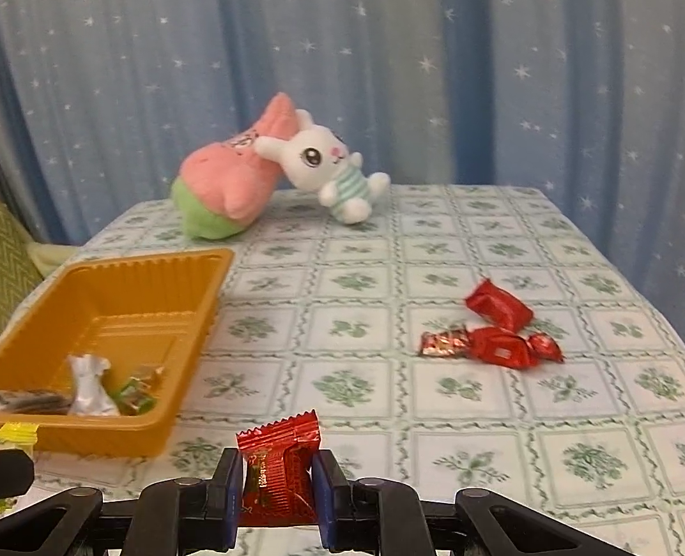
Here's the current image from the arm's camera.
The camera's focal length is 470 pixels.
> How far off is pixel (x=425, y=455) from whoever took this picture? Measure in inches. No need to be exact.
13 inches.
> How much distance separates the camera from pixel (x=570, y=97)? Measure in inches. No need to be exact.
31 inches.
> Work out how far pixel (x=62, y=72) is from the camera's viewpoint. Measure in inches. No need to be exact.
43 inches.
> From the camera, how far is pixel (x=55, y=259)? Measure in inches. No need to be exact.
48 inches.
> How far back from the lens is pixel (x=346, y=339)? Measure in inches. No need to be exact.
18 inches.
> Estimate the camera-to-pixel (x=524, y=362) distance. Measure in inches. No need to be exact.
16 inches.
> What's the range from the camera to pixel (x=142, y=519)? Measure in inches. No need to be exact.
3 inches.
